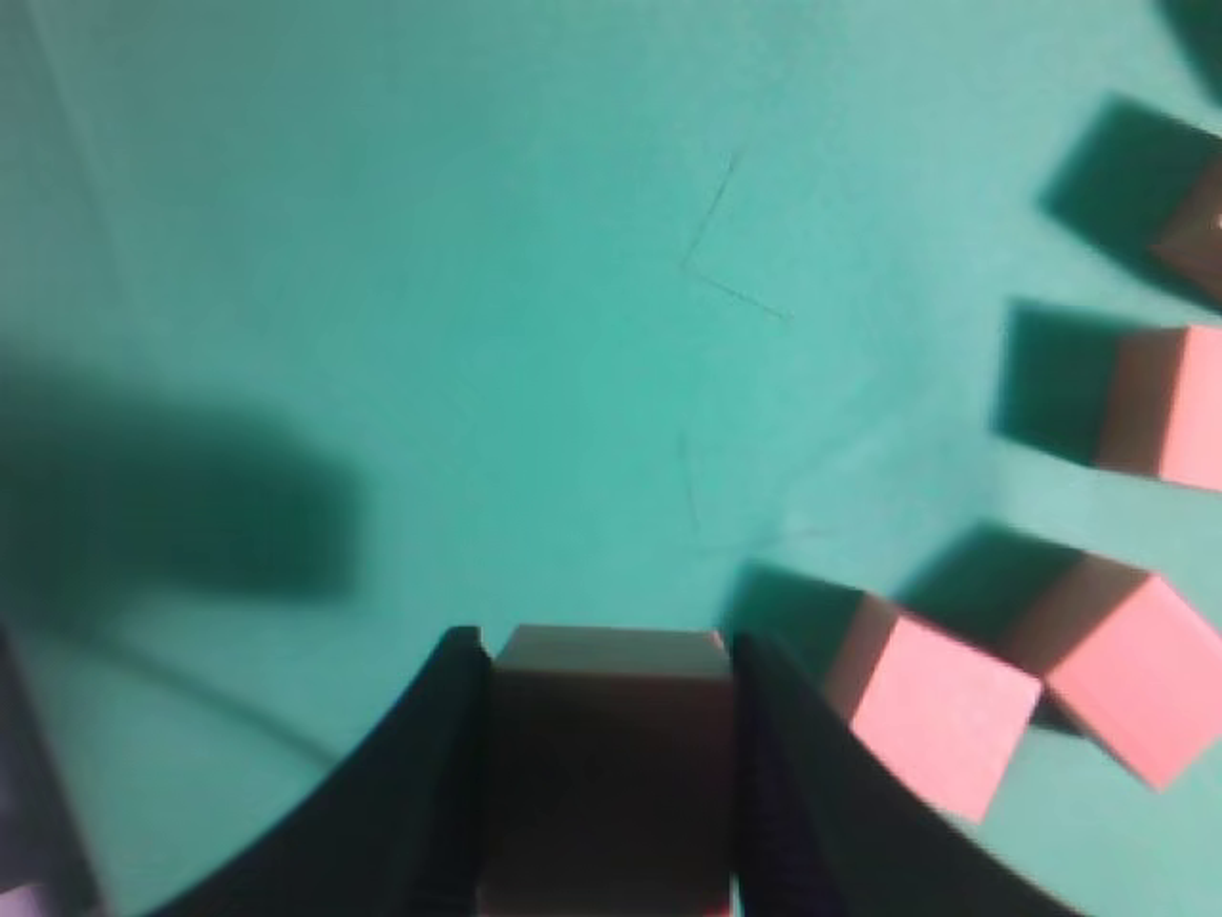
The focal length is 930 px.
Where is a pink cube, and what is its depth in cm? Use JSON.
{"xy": [1127, 658], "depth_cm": 18.3}
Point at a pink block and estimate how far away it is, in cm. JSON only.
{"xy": [940, 707], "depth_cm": 18.6}
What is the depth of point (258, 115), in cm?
22.7
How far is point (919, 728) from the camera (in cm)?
18.6
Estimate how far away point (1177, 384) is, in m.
0.182
